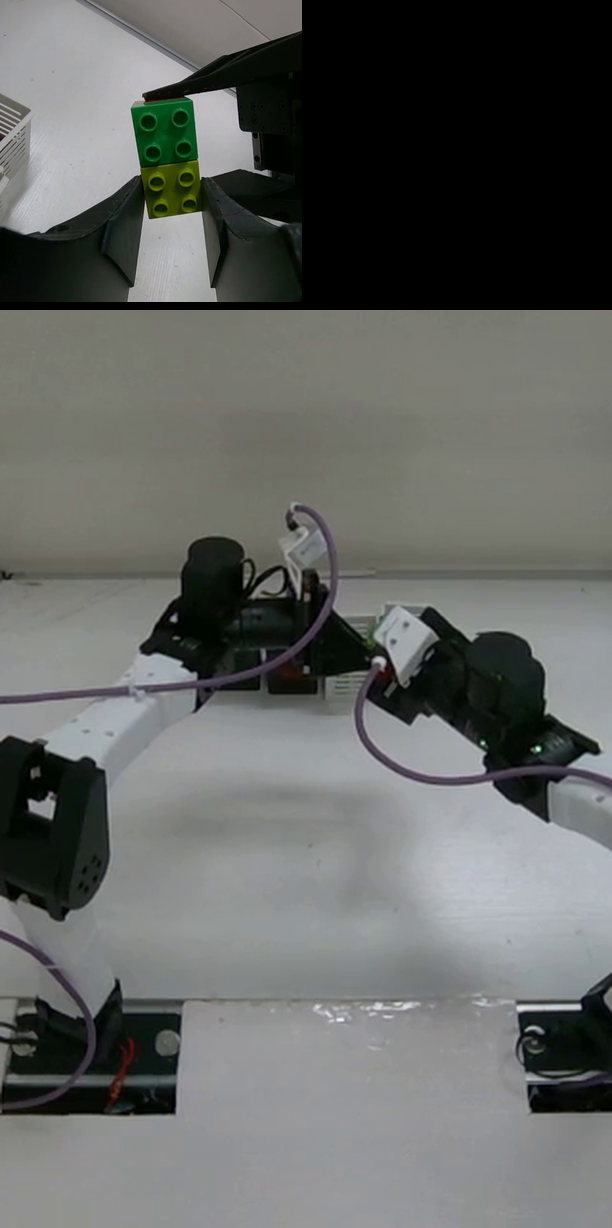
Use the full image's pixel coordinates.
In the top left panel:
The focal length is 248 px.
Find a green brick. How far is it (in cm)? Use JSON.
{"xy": [164, 134], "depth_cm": 12.8}
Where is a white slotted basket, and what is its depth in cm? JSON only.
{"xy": [6, 123], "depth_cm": 30.7}
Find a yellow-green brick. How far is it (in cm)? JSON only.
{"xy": [170, 190], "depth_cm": 13.6}
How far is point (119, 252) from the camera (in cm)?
8.7
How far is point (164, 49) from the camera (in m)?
0.663
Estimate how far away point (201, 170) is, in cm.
50.4
